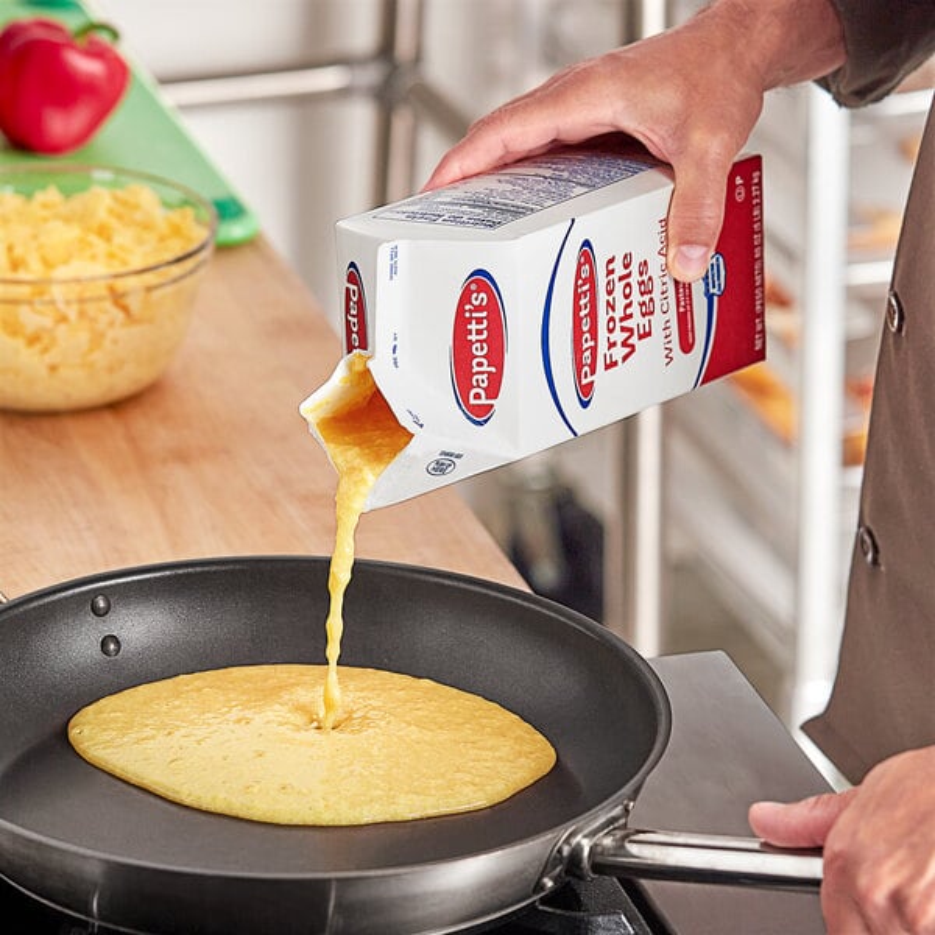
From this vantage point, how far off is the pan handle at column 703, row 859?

roughly 4.1 feet

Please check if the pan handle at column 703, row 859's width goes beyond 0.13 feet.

no

